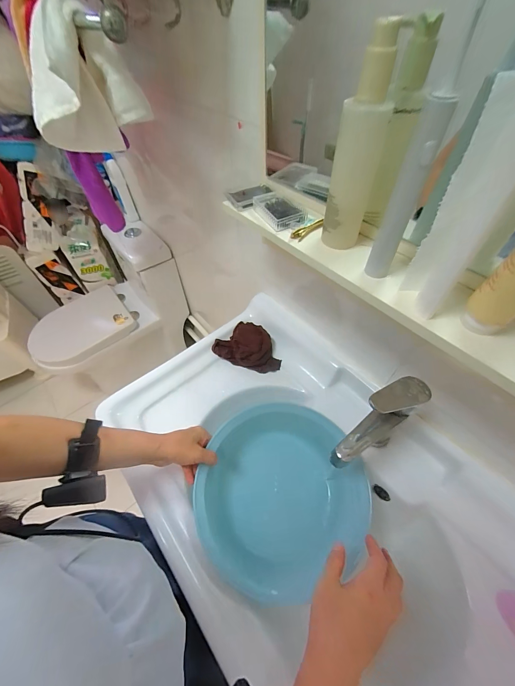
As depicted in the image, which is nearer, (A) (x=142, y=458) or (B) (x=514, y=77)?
(B) (x=514, y=77)

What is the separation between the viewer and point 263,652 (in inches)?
14.35

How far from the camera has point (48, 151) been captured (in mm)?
1298

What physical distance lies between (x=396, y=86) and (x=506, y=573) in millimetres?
641

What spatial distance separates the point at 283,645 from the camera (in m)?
0.374

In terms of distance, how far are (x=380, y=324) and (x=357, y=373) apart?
111 mm

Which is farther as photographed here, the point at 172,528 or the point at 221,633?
the point at 172,528

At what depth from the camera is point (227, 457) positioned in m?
0.517

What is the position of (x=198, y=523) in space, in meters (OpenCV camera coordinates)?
(-0.097, 0.295, 0.452)

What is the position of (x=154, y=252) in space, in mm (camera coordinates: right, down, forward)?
(-410, -362, 1106)

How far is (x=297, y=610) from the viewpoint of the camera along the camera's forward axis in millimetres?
403

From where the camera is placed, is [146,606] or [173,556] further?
[173,556]

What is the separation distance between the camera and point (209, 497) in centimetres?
47.8

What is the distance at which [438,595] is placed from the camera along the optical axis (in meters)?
0.417

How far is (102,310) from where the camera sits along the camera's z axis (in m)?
1.534

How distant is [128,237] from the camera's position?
1121 mm

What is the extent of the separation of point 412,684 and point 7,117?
2.303 metres

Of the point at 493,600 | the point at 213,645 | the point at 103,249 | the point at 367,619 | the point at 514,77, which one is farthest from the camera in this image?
the point at 103,249

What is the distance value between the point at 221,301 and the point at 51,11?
1.079 m

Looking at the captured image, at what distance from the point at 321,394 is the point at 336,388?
3.3cm

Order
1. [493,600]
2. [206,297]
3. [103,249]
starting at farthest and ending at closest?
[103,249] > [206,297] > [493,600]

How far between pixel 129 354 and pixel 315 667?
1.337 metres

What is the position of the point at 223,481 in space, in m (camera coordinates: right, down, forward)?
(-0.062, 0.250, 0.499)
